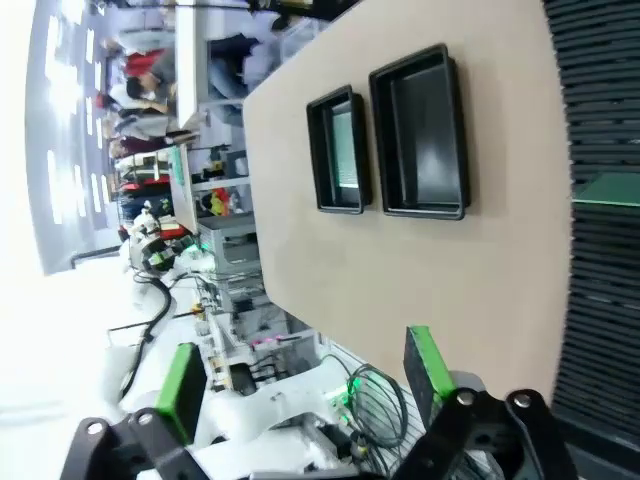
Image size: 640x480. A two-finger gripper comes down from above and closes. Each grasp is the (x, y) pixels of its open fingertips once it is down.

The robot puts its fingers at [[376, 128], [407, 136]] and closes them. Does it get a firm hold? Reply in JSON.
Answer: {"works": true}

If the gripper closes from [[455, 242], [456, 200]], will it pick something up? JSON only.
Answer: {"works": false, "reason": "off_balance"}

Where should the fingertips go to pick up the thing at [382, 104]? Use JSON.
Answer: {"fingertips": [[445, 122], [480, 75]]}

